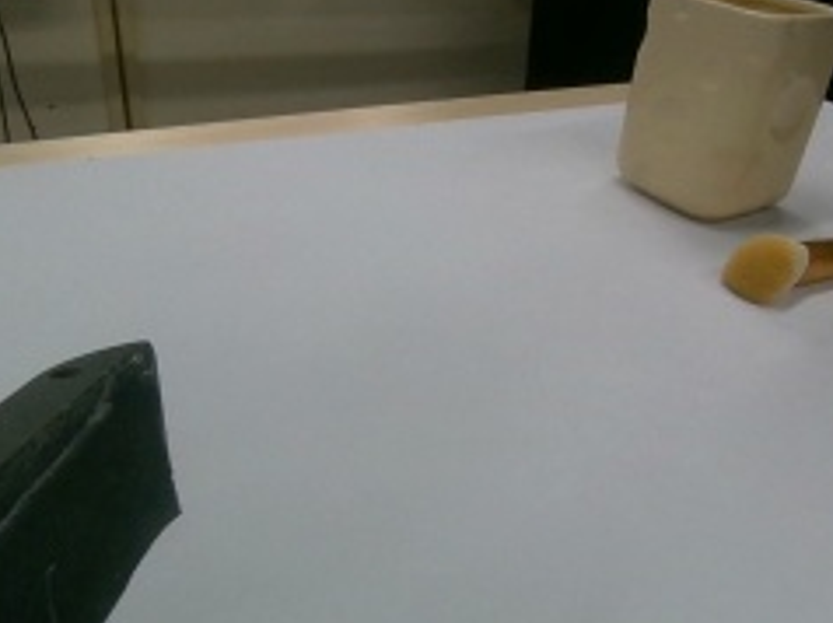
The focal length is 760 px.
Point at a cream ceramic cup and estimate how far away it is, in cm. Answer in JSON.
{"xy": [743, 43], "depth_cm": 36.0}
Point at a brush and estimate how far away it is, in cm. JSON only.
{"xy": [775, 264], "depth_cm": 33.7}
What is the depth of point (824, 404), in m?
0.28
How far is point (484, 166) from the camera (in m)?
0.45
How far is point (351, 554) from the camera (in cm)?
20.2
